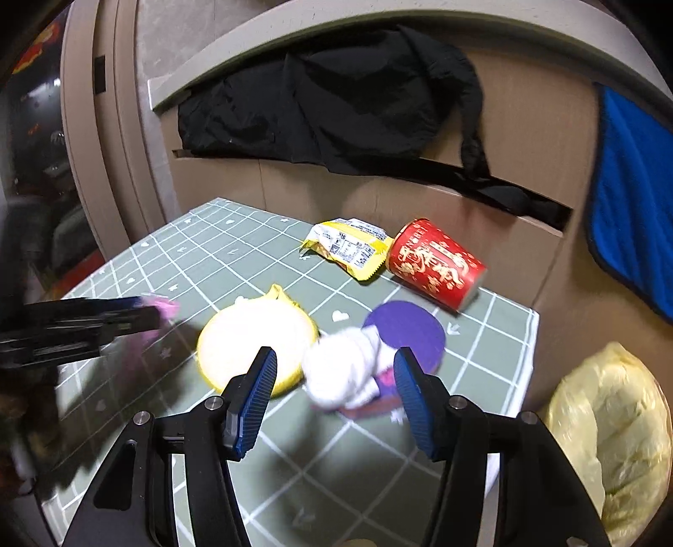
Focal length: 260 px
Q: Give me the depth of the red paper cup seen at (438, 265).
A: 21.6 centimetres
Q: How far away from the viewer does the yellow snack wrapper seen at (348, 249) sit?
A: 29.1 centimetres
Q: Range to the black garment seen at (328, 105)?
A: 24.9 centimetres
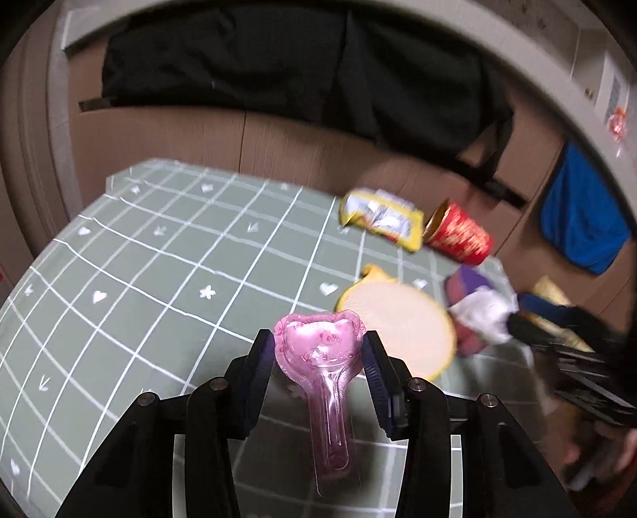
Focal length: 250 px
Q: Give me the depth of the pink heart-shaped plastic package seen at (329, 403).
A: 10.8 centimetres
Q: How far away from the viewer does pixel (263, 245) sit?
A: 24.7 centimetres
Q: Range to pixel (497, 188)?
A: 28.7 centimetres
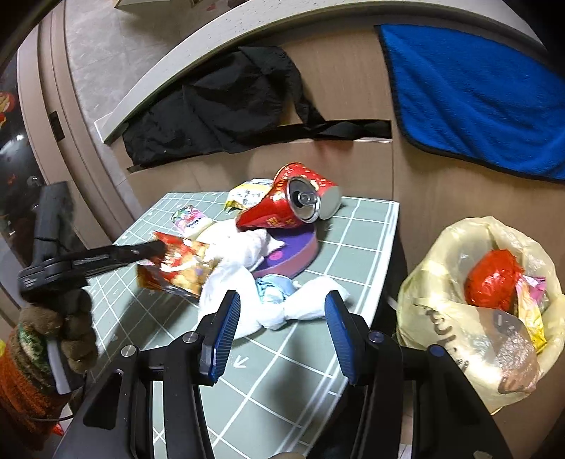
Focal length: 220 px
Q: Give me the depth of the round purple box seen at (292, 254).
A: 22.7 centimetres
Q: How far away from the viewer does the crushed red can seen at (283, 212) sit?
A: 22.2 centimetres
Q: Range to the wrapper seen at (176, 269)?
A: 22.2 centimetres
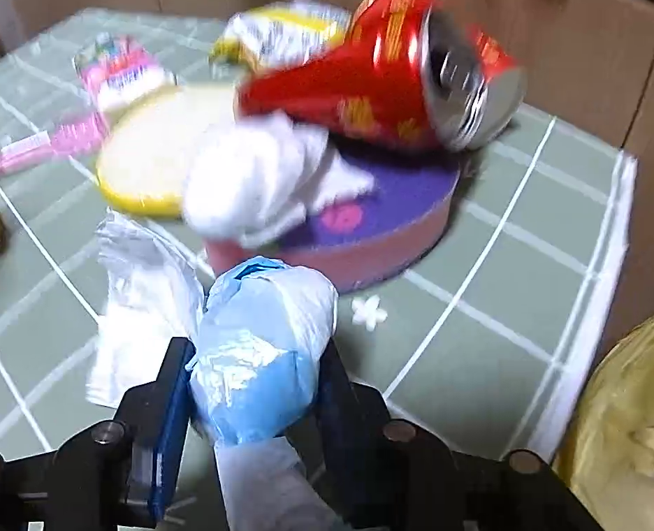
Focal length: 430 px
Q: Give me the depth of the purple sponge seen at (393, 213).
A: 15.3 centimetres
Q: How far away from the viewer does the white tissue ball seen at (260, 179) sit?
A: 12.9 centimetres
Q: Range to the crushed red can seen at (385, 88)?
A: 13.3 centimetres
